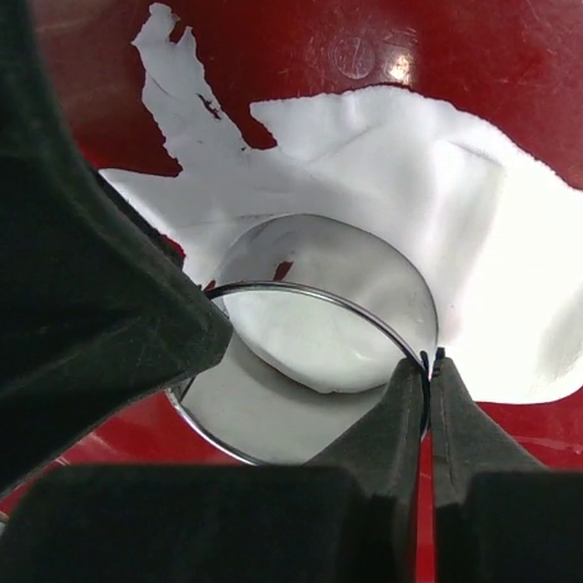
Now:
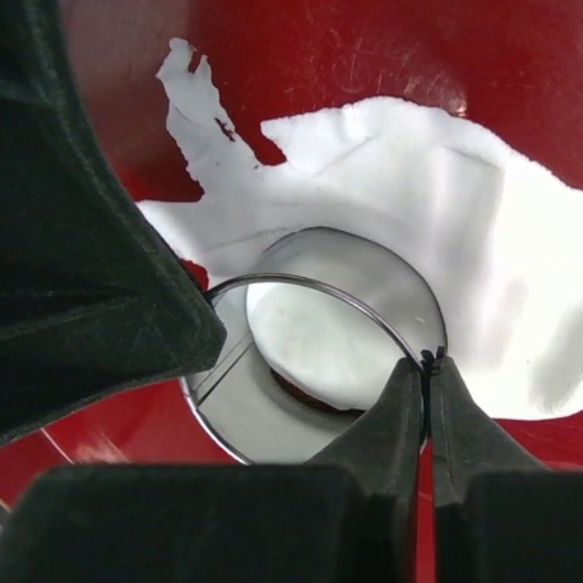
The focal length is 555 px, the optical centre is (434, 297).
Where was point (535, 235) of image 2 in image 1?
[533, 231]
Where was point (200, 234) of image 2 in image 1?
[177, 210]
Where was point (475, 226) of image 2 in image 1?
[474, 219]
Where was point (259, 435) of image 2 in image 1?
[242, 423]
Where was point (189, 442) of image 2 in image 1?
[160, 415]
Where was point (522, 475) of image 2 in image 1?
on the gripper
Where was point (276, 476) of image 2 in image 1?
on the gripper
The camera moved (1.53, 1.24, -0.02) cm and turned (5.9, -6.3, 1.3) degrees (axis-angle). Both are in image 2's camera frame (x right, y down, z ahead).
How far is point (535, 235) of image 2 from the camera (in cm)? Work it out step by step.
In image 1: (533, 231)
Lens distortion: small
With the camera's turn undone = (533, 231) rotated by (-5.9, 6.3, -1.3) degrees = (596, 285)
Parallax in x = 596 - 535 = 61 px
Pixels from centre = 596 - 434 = 162 px
Depth = (focal length × move right - pixels from centre × move ahead) / parallax = (555 × 1.53 - 162 × (-0.02)) / 61 = (849.15 - (-3.24)) / 61 = 852.39 / 61 = 14.0 cm
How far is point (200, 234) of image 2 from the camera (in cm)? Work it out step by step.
In image 1: (177, 210)
Lens distortion: small
With the camera's turn undone = (177, 210) rotated by (-5.9, 6.3, -1.3) degrees = (249, 275)
Parallax in x = 249 - 200 = 49 px
Pixels from centre = 249 - 434 = -185 px
Depth = (focal length × move right - pixels from centre × move ahead) / parallax = (555 × 1.53 - (-185) × (-0.02)) / 49 = (849.15 - 3.7) / 49 = 845.45 / 49 = 17.3 cm
